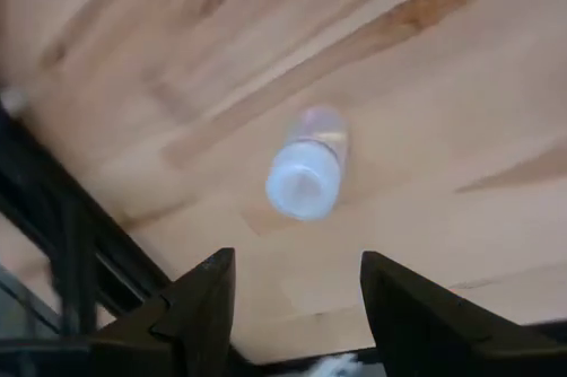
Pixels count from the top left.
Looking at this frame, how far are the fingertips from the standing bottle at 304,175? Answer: About 5.7 cm
